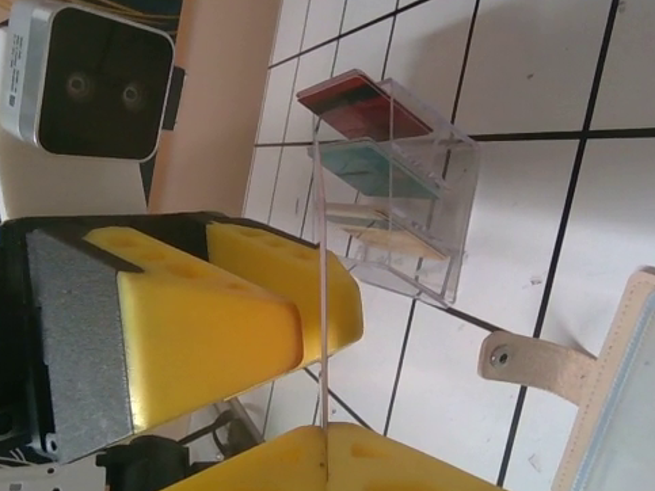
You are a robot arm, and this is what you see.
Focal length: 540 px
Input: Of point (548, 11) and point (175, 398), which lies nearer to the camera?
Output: point (175, 398)
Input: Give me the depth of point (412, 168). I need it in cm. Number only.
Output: 29.3
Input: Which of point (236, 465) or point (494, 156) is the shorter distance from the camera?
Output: point (236, 465)
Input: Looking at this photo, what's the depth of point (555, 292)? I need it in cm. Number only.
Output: 24.7
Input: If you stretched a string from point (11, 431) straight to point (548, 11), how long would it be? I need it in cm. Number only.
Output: 29.3
